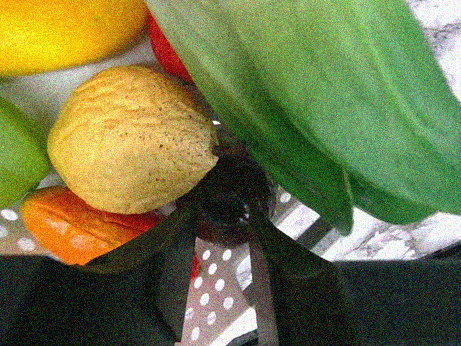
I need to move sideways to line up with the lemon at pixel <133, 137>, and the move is 3 cm left.
